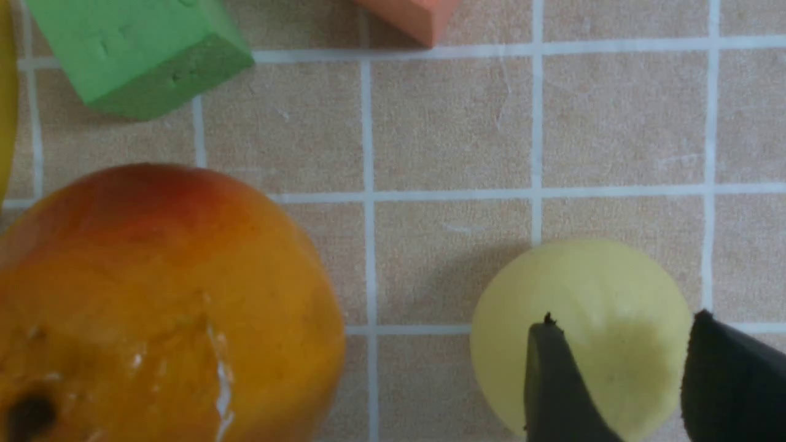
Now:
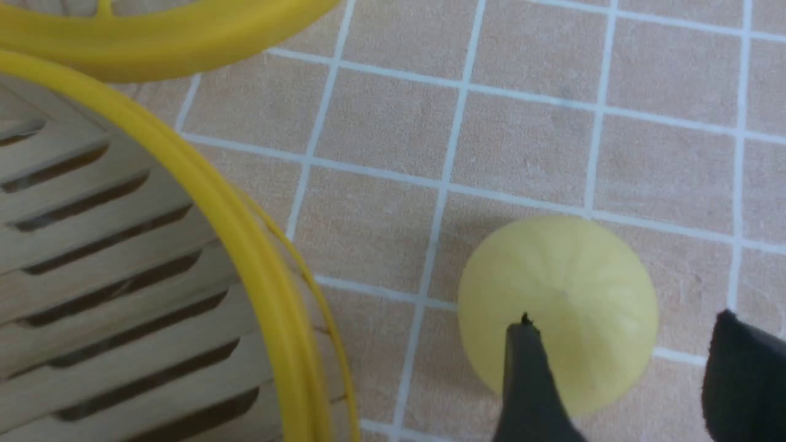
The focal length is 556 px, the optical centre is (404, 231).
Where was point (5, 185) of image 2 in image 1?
out of view
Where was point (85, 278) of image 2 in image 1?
out of view
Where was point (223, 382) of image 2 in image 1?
out of view
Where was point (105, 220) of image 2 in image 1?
out of view
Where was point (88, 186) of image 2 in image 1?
out of view
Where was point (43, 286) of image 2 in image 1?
out of view
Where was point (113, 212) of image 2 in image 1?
out of view
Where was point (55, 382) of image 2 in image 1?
out of view
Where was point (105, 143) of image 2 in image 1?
out of view
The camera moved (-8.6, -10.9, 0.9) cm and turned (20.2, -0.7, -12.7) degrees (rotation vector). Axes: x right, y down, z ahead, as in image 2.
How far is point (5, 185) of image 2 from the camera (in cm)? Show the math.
Same point in image 1: out of view, so can't triangulate
Estimated depth ~ 15.9 cm
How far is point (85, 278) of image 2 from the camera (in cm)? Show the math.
Same point in image 1: out of view, so can't triangulate
Estimated depth ~ 15.0 cm
